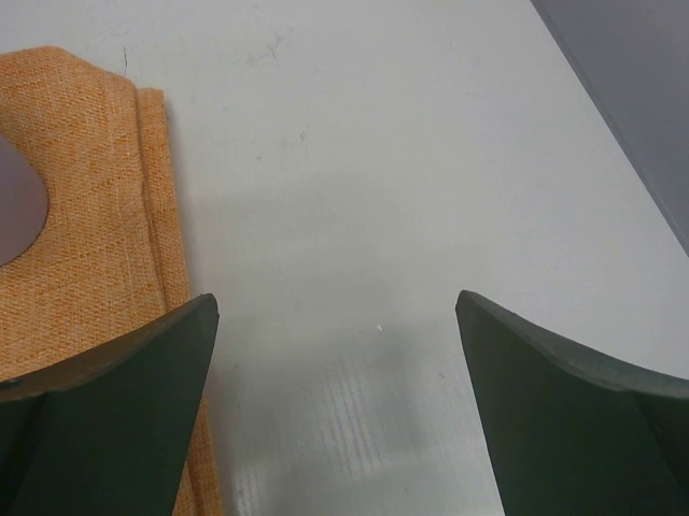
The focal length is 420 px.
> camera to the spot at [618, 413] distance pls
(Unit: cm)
6.4 cm
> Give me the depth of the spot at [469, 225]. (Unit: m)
0.222 m
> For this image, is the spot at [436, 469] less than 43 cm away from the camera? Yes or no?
Yes
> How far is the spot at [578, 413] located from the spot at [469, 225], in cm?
15.6 cm
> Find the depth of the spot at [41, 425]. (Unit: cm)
6.2 cm
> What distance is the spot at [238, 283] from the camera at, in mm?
198 mm
